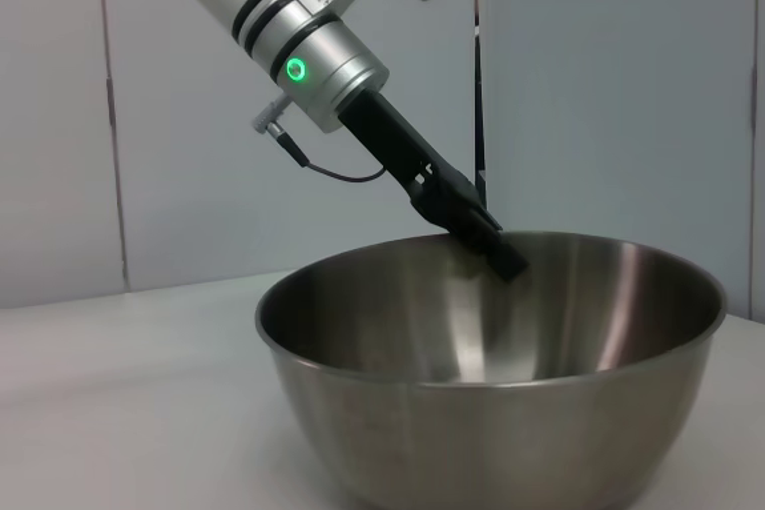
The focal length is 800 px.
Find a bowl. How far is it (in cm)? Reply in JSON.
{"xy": [459, 394], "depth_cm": 29.8}
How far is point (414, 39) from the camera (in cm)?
94.0
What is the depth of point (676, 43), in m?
0.71
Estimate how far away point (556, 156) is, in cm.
89.2
